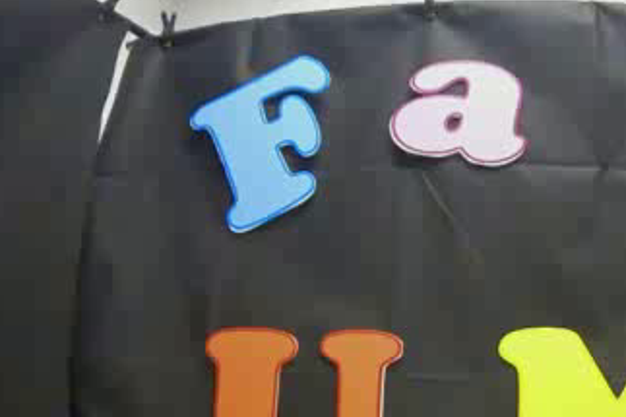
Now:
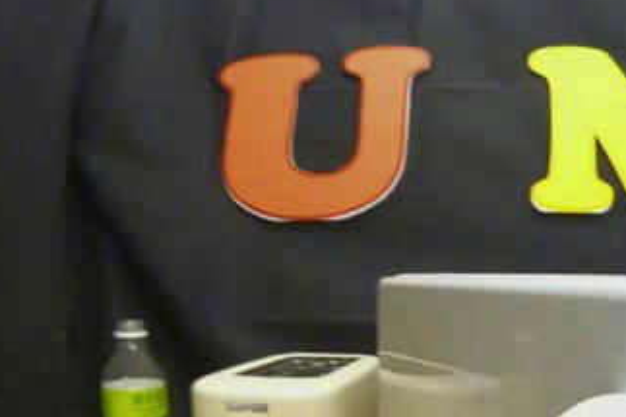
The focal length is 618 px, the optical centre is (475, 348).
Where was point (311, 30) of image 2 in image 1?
[291, 293]
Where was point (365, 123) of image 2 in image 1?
[342, 412]
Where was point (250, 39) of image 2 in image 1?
[234, 298]
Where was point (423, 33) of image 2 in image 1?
[398, 304]
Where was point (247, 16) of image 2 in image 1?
[229, 269]
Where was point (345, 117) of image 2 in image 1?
[324, 403]
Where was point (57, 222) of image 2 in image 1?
out of view
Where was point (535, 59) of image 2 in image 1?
[506, 344]
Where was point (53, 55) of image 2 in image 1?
[44, 301]
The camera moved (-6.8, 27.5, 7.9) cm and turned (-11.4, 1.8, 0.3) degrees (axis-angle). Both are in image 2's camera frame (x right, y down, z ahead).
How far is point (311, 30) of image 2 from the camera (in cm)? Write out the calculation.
In image 1: (291, 293)
Lens distortion: too large to triangulate
Estimated depth ≈ 78.4 cm
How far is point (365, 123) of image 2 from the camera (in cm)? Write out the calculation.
In image 1: (342, 412)
Lens distortion: too large to triangulate
Estimated depth ≈ 78.9 cm
